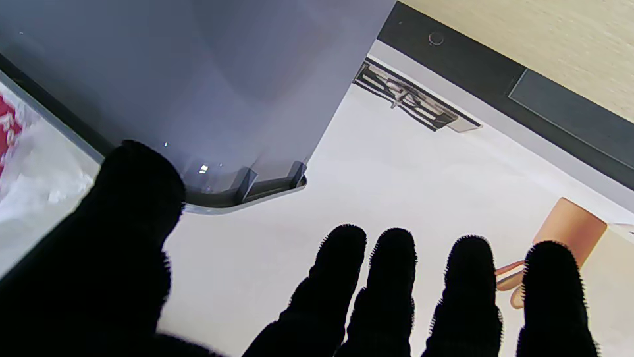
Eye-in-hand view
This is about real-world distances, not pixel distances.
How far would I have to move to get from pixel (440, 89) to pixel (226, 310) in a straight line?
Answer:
Close to 47.8 cm.
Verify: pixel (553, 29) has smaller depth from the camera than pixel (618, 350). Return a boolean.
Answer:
True
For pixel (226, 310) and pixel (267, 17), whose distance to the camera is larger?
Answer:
Pixel (226, 310) is the farther one.
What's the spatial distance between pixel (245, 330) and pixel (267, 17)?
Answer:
Looks like 51.6 cm.
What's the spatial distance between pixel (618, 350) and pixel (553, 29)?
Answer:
I'd say 44.6 cm.
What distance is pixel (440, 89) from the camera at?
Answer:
Approximately 53.2 cm.
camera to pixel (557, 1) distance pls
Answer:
Its depth is about 28.0 cm.
